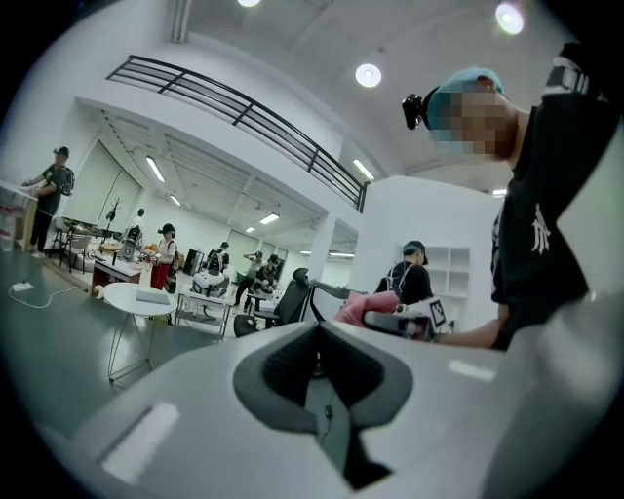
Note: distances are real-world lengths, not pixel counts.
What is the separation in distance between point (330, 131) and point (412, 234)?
3.341m

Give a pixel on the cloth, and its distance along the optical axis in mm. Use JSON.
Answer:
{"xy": [366, 305], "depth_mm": 226}

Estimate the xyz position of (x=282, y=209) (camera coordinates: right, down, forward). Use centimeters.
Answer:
(-98.5, -112.2, 395.7)

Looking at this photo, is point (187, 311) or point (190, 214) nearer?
point (187, 311)

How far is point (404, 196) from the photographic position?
2.758m

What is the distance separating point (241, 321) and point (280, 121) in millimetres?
3442

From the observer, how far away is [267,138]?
2.258 meters

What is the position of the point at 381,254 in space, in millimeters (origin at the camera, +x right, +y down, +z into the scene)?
(1281, 114, 2803)

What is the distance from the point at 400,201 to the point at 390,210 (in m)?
0.280

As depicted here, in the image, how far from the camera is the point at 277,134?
7.470 feet

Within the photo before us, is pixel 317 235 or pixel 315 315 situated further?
pixel 317 235

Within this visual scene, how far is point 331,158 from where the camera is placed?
3102mm

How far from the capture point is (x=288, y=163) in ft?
7.469

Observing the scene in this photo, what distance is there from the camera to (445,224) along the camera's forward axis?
6.641 ft

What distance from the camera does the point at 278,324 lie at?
1.503 meters

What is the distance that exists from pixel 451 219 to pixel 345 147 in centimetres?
402.2

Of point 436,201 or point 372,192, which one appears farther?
point 372,192

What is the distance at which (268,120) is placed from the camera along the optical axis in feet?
6.985
